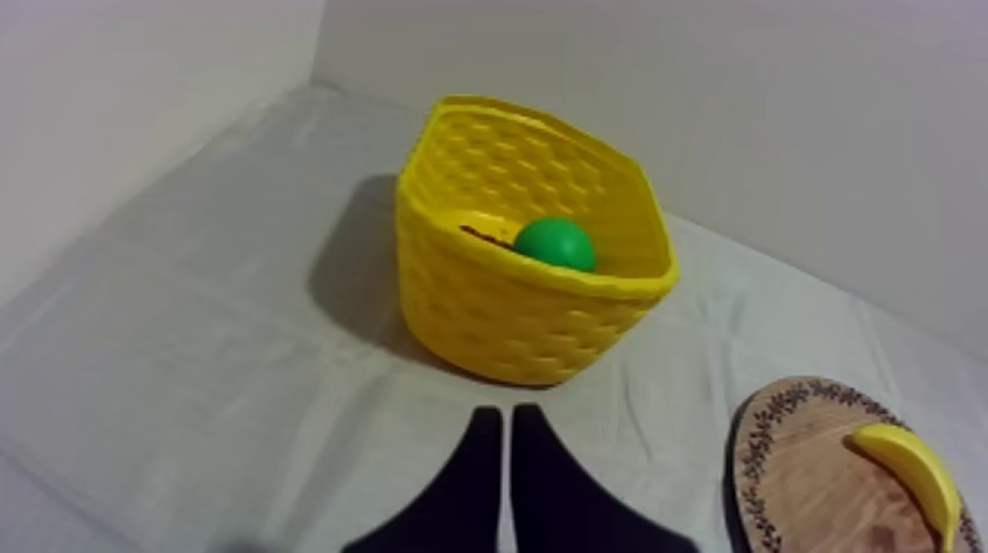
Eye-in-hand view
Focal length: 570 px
Left/right direction to push the banana to the basket located at <519, 318>: left.
Sliding the basket located at <519, 318> over to the banana would move it in the image in this vertical direction: down.
